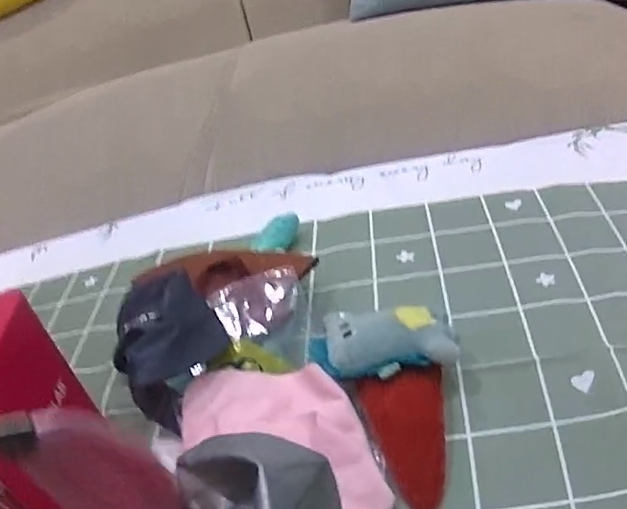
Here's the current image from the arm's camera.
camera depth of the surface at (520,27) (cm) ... 84.3
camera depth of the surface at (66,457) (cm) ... 15.2
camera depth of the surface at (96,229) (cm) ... 63.6
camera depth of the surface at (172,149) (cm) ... 76.9
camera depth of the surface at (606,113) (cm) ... 60.8
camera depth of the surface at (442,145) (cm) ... 61.1
